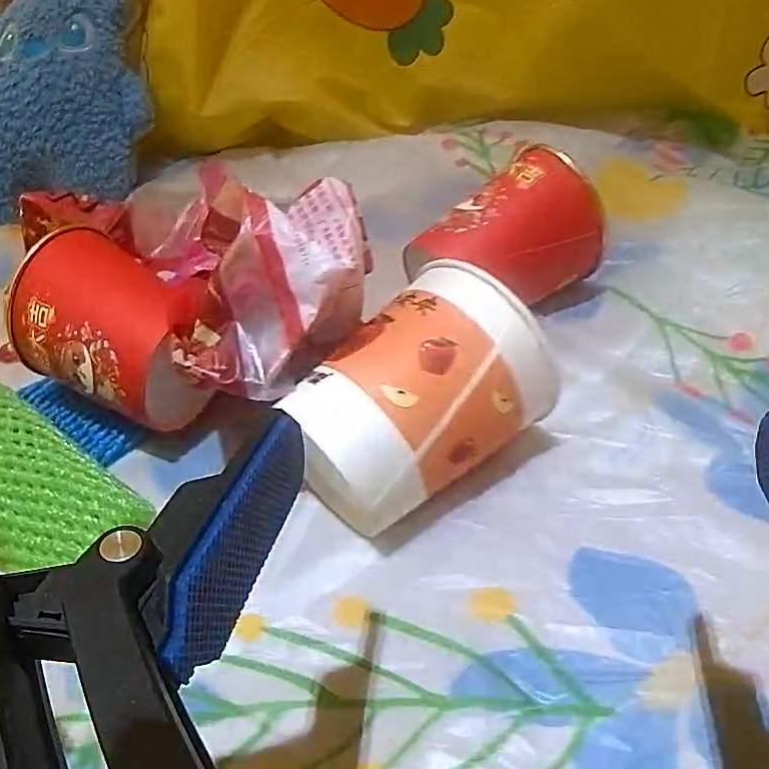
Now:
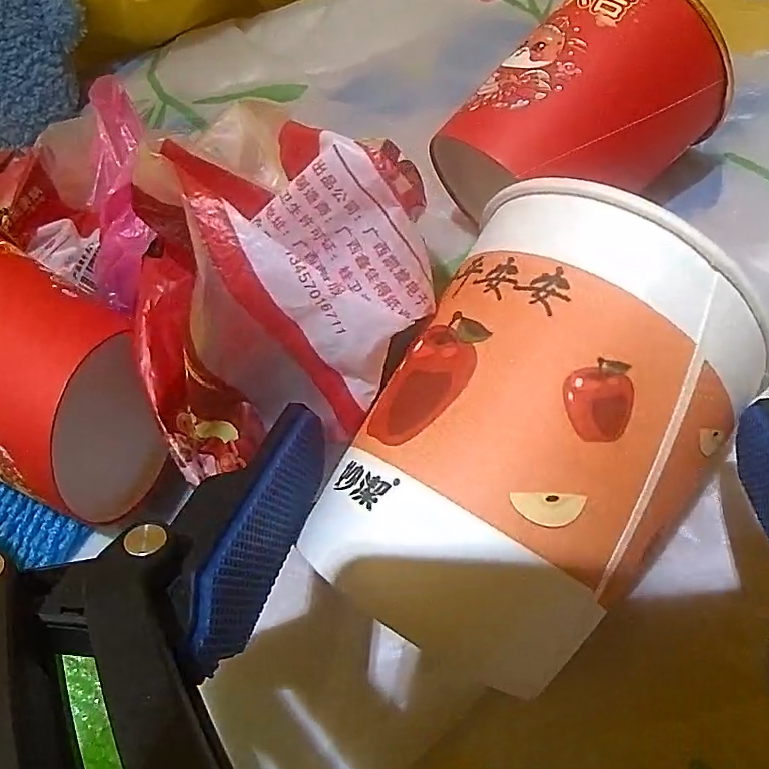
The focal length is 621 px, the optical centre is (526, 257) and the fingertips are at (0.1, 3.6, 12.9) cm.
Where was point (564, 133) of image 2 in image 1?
[483, 251]
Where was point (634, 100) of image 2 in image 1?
[533, 237]
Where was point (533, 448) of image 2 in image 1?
[400, 371]
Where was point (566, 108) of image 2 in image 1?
[488, 236]
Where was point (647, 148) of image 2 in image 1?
[542, 272]
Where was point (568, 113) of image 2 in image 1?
[488, 239]
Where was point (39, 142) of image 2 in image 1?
[129, 197]
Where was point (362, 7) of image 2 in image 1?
[370, 156]
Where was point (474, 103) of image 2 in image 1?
[433, 228]
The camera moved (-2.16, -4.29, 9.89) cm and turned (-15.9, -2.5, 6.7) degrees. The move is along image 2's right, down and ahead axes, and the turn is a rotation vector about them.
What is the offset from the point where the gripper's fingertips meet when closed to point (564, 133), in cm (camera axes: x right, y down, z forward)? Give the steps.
In image 1: (483, 251)
Lens distortion: small
With the camera's turn undone = (483, 251) rotated by (15.9, 2.5, -6.7) degrees = (498, 78)
Parallax in x = 498 - 564 = -66 px
Pixels from centre = 498 - 526 = -28 px
Depth = (focal length * move right - pixels from centre * move ahead) / parallax = (621 * (-2.16) - (-28) * 9.89) / (-66) = (-1341.36 - (-276.92)) / (-66) = -1064.44 / (-66) = 16.1 cm
Right of the camera = (x - centre x) * depth / focal length = (564 - 526) * 16.1 / 621 = 1.0 cm
Down from the camera = (y - centre y) * depth / focal length = (133 - 257) * 16.1 / 621 = -3.2 cm
Offset = (right, down, depth) - fingertips = (1.0, -3.2, 16.1) - (0.1, 3.6, 12.9) = (0.9, -6.8, 3.2) cm
Between the fingers? no
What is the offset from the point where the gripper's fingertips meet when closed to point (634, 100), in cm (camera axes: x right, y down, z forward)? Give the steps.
In image 1: (533, 237)
Lens distortion: small
With the camera's turn undone = (533, 237) rotated by (15.9, 2.5, -6.7) degrees = (548, 56)
Parallax in x = 548 - 634 = -86 px
Pixels from centre = 548 - 526 = 22 px
Depth = (focal length * move right - pixels from centre * move ahead) / parallax = (621 * (-2.16) - 22 * 9.89) / (-86) = (-1341.36 - 217.58) / (-86) = -1558.94 / (-86) = 18.1 cm
Right of the camera: about 3.3 cm
Down from the camera: about -4.7 cm
Offset = (right, down, depth) - fingertips = (3.3, -4.7, 18.1) - (0.1, 3.6, 12.9) = (3.2, -8.3, 5.2) cm
Between the fingers? no
